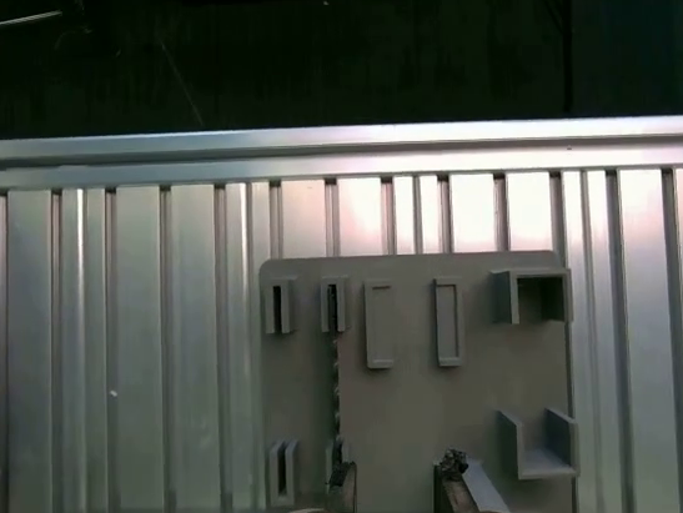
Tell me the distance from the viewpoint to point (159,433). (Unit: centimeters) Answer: Measured from the camera, point (159,433) is 34.6 centimeters away.
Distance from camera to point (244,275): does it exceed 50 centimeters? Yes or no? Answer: no
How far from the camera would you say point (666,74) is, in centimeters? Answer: In this image, the depth of point (666,74) is roughly 115.8 centimeters.
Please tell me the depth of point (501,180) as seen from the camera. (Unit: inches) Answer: In camera coordinates, point (501,180) has a depth of 13.8 inches.
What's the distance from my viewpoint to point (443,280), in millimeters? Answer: From the viewpoint of this photo, point (443,280) is 328 millimeters away.
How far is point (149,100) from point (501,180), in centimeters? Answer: Point (149,100) and point (501,180) sit about 107.9 centimeters from each other.
